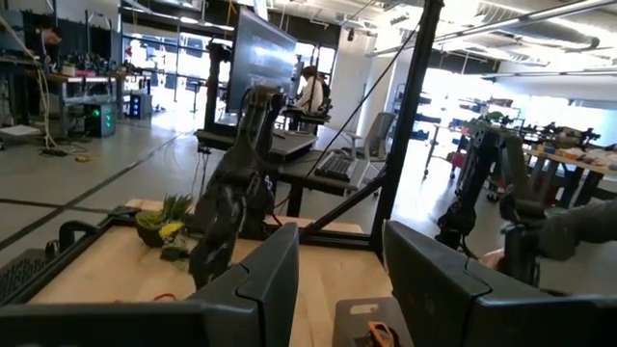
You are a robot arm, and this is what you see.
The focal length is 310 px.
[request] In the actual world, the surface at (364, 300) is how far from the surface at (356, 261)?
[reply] 0.9 feet
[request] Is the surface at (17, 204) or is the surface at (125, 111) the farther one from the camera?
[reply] The surface at (125, 111)
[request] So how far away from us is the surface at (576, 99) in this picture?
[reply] 15.8 feet
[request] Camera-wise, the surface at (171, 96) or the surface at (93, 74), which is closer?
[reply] The surface at (93, 74)
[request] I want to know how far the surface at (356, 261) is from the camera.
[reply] 2.8 feet
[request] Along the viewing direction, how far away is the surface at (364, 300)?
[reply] 1.9 feet
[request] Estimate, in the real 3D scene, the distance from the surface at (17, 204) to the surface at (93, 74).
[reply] 8.8 feet
